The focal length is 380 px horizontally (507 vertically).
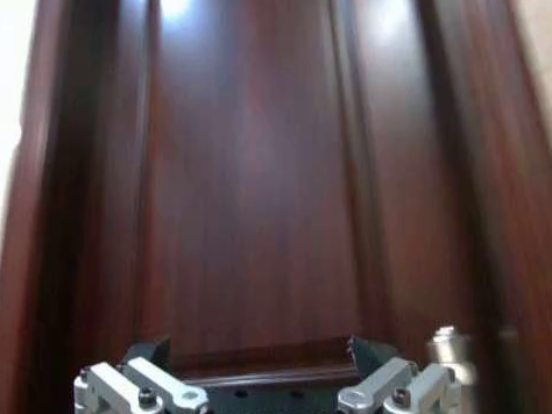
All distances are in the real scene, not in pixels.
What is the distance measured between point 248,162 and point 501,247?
14.29 inches

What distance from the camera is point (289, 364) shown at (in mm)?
551

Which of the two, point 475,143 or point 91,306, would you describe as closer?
point 475,143

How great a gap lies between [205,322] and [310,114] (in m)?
0.307

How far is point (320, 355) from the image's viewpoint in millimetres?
542

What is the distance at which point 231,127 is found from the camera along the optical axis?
65.4 cm

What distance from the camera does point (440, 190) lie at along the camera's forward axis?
1.817 ft

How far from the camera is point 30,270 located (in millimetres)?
541

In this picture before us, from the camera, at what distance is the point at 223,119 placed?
65.9cm

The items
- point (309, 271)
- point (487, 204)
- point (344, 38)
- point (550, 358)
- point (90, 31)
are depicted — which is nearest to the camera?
point (550, 358)

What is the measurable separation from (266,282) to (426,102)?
31.6cm

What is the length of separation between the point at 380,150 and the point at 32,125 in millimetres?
564

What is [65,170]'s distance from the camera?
655 mm

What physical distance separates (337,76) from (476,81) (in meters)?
0.219

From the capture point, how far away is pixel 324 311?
1.819 feet

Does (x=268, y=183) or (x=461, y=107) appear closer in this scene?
(x=461, y=107)

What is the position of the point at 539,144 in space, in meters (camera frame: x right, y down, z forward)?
(0.284, -0.050, 0.438)

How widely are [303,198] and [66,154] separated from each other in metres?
0.432

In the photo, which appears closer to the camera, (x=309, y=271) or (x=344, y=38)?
(x=309, y=271)

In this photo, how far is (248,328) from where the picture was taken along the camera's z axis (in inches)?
22.46

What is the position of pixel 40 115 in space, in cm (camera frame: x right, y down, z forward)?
(-39.7, -11.6, 60.7)

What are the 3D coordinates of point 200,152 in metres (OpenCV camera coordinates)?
(-0.128, -0.069, 0.636)

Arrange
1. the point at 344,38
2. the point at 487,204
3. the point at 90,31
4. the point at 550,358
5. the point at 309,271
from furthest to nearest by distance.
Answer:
the point at 90,31, the point at 344,38, the point at 309,271, the point at 487,204, the point at 550,358
